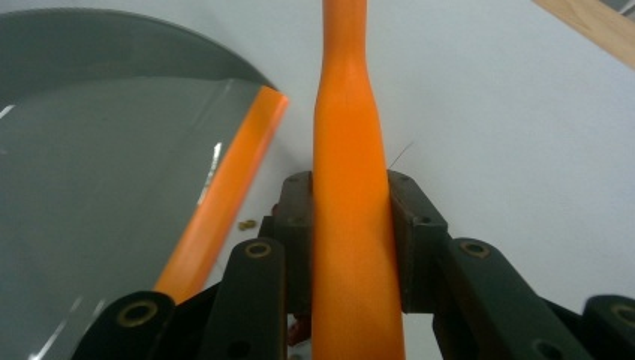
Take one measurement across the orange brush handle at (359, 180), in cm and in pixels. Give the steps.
Real span ≈ 2.1 cm
Edges: (313, 180), (387, 180)
Span in the image = 387 − 313 = 74 px
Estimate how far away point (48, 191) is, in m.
0.154
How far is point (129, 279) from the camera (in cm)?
14.0
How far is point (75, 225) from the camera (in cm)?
14.8
